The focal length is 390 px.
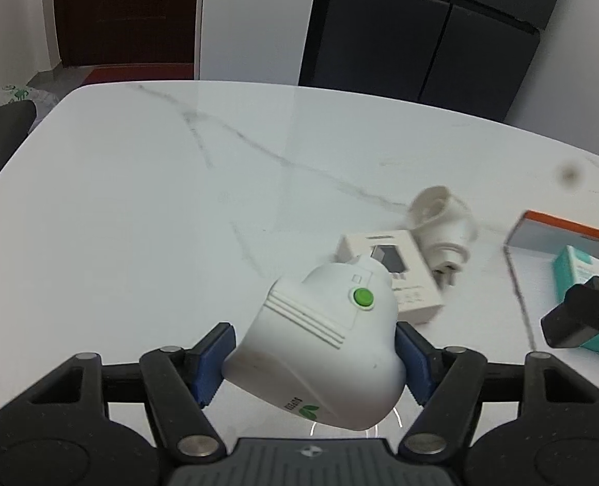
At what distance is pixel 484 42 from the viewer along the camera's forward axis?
1.13 m

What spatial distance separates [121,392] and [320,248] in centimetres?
24.4

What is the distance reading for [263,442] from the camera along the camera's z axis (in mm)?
61

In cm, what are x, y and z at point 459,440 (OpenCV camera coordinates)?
(2.9, 3.6, 6.0)

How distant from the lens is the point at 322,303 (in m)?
0.12

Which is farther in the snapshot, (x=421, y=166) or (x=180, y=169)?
(x=421, y=166)

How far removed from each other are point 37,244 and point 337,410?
29.6 cm

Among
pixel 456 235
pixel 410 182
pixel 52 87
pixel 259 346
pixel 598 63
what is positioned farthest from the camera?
pixel 52 87

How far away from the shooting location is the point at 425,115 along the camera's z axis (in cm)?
52.4

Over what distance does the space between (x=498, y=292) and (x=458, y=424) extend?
29.5 cm

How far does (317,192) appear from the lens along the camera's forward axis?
1.213 feet

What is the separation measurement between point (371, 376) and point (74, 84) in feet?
7.37

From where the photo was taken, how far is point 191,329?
0.844 ft

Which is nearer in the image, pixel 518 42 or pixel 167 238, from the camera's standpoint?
pixel 167 238

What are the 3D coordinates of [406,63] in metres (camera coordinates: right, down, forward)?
(0.369, -0.631, 1.216)

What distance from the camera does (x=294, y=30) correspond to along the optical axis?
1.10 meters

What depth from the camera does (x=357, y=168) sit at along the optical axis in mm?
405

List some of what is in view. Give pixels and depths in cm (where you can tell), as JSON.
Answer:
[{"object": "white adapter", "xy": [324, 355], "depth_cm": 11.2}, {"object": "white charger box", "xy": [398, 273]}]
